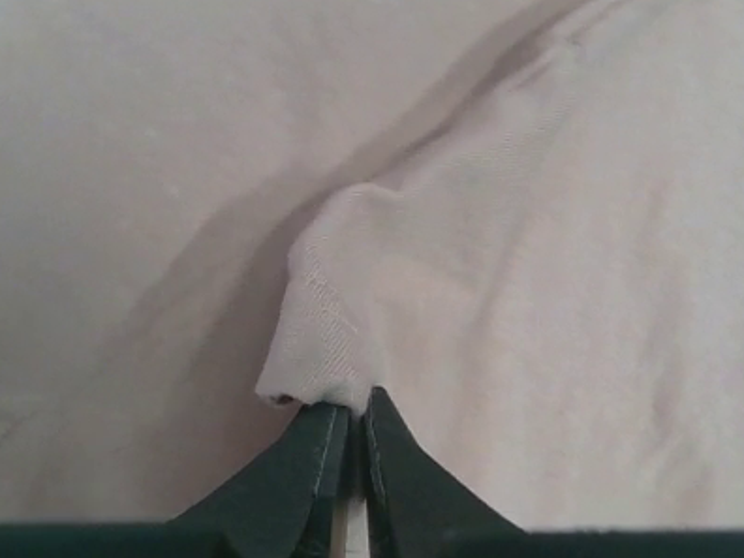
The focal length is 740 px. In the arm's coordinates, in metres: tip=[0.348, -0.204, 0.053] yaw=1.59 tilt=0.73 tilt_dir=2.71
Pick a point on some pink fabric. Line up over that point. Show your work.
Pink fabric: at (605, 132)
Going straight down, the gripper lands at: (333, 380)
Gap right in the picture: about 0.086 m
Gap up in the picture: about 0.053 m
Picture right, in the arm's axes = (cos(yaw), sin(yaw)) = (cos(1.59), sin(1.59)) = (-0.019, 1.000)
Picture up, in the arm's axes = (-sin(yaw), cos(yaw)) = (-1.000, -0.019)
Move = gap right * picture right + gap up * picture up = 0.086 * (-0.019, 1.000) + 0.053 * (-1.000, -0.019) = (-0.055, 0.085) m
New position = tip + move = (0.348, -0.204) + (-0.055, 0.085) = (0.293, -0.119) m
Length of the move = sqrt((-0.055)^2 + 0.085^2) = 0.101 m
Lined up before moving (within 0.02 m)? 0.101 >= 0.02, so no
